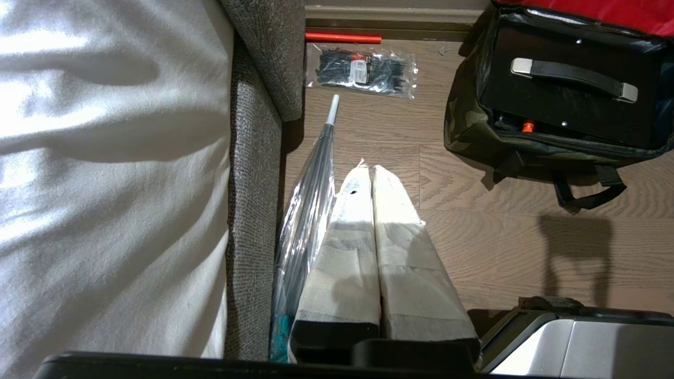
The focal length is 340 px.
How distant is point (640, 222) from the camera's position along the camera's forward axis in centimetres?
64.4

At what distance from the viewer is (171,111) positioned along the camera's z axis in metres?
0.222

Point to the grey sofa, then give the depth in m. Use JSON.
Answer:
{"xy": [253, 174], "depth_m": 0.384}

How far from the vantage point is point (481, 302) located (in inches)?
24.66

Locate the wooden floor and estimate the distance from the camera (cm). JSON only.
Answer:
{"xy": [474, 231], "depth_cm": 65.0}

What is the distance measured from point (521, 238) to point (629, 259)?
20.1 cm

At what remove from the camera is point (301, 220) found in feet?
2.043

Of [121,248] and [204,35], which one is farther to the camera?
[204,35]

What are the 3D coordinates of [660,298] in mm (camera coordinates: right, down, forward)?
(591, 189, 616)

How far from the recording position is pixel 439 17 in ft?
2.208

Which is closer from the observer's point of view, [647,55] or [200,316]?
[200,316]

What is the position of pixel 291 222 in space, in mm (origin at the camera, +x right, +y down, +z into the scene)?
(-77, 50, 619)

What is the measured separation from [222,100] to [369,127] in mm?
429

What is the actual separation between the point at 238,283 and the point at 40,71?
257 mm

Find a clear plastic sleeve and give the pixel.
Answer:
[308,211]

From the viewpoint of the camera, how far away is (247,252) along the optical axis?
38.3 centimetres

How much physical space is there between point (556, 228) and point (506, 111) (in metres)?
0.268

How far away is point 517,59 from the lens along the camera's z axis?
551 mm

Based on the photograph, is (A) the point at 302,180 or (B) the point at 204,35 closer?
(B) the point at 204,35

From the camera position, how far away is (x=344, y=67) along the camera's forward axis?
717 mm
